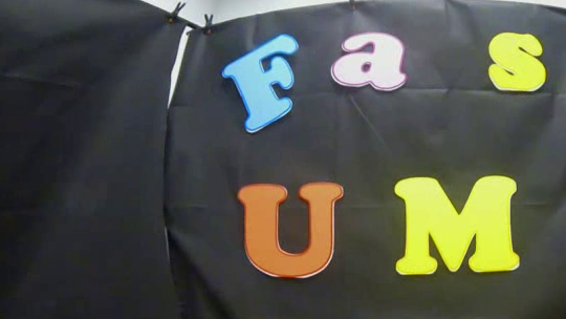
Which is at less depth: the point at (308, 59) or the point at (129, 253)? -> the point at (129, 253)
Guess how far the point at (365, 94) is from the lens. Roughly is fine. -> 94 cm
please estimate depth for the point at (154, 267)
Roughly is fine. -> 89 cm
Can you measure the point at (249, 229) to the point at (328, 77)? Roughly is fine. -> 56 cm
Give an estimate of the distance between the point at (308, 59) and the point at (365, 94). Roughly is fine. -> 25 cm
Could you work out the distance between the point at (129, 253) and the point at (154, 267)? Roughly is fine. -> 10 cm
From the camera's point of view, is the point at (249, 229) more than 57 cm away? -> yes
